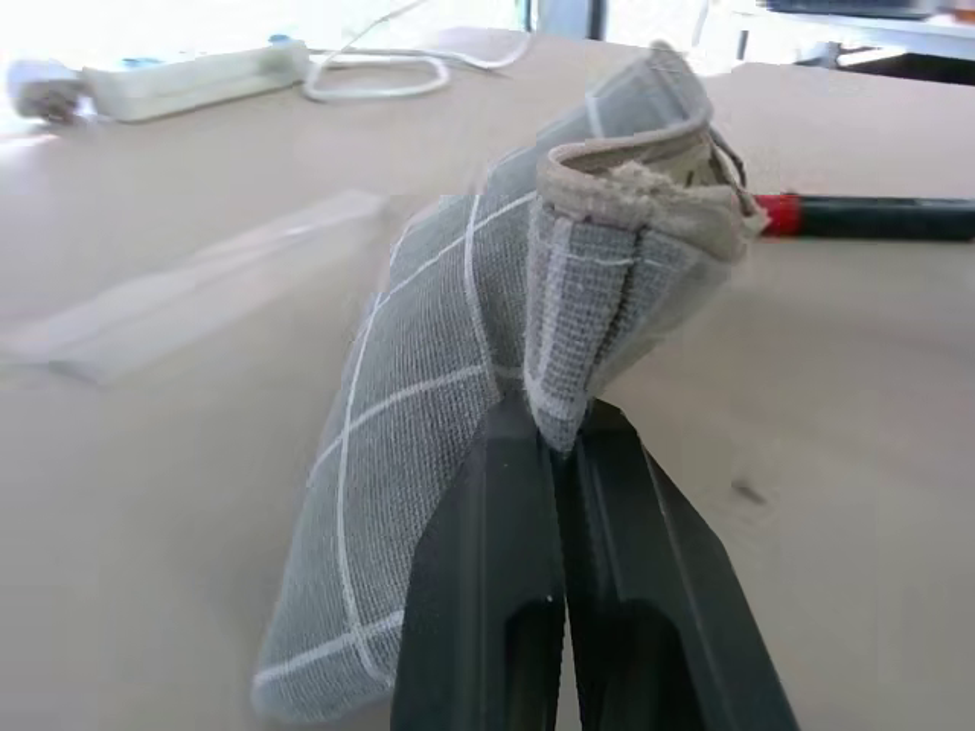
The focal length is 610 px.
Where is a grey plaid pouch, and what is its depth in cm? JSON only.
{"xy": [465, 326], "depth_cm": 11.4}
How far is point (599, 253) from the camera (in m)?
0.064
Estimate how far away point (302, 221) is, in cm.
28.6
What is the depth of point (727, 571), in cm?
6.2
